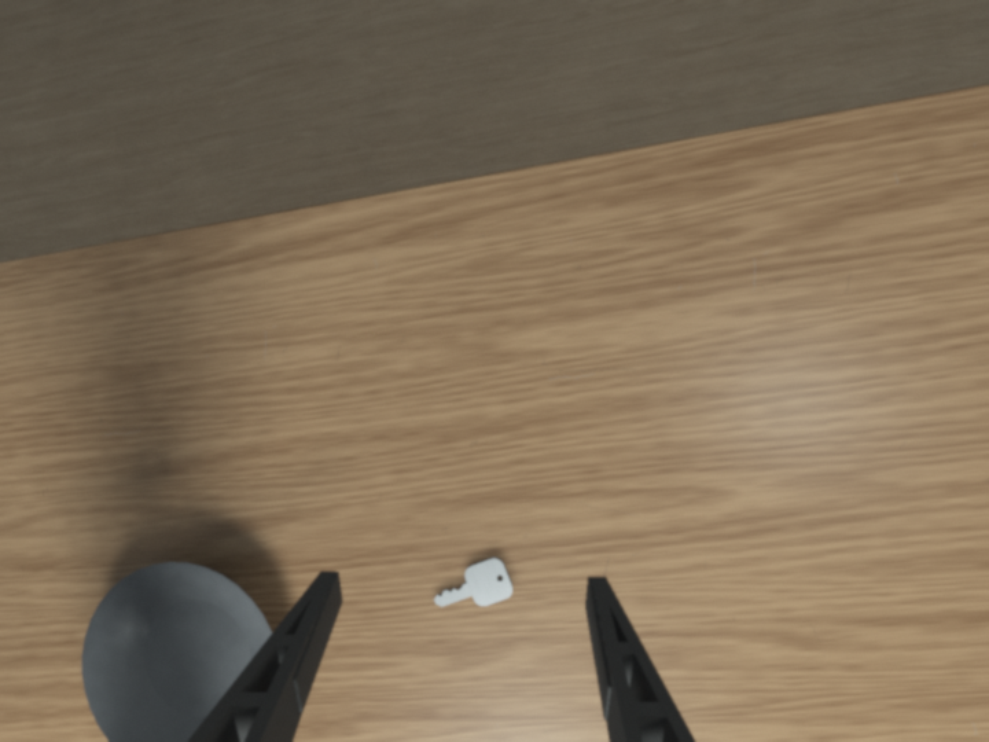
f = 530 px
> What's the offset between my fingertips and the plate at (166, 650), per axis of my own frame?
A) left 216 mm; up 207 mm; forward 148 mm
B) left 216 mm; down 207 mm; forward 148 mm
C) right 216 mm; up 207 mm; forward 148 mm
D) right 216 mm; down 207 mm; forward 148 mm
B
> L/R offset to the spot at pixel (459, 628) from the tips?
left 17 mm
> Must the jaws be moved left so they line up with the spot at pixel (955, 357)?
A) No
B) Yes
A
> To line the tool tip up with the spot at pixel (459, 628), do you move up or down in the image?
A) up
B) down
B
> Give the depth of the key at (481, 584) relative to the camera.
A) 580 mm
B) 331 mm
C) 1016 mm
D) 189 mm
B
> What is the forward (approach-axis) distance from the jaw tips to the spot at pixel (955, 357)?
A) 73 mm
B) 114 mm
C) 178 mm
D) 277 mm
C
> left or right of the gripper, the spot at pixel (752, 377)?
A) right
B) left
A
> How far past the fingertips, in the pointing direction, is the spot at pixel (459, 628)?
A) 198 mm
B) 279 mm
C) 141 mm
C
